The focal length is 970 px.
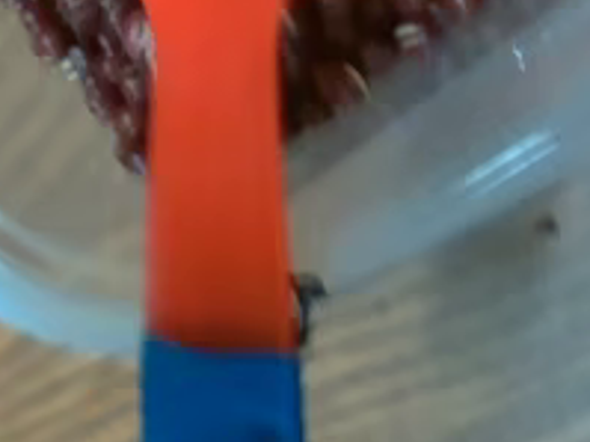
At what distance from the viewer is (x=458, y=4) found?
127 millimetres

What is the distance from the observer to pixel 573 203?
0.578ft

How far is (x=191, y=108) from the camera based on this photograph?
0.109 meters

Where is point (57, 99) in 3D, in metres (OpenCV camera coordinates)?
(-0.051, -0.026, 0.202)

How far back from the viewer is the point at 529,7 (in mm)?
124

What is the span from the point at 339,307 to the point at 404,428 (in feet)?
0.097

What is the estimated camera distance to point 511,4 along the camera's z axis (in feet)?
0.411

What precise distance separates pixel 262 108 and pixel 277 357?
0.027 m

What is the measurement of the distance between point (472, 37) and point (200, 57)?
0.124ft

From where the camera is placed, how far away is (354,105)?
135mm

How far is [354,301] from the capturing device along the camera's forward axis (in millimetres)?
198

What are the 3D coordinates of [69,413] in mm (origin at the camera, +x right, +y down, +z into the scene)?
(-58, 50, 240)

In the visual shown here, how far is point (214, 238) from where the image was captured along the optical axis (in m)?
0.109

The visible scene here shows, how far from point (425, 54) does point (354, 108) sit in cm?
1.2

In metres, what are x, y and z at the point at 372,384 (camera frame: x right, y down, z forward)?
(0.015, 0.034, 0.205)

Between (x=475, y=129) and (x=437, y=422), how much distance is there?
110mm

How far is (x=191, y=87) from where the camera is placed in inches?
4.30
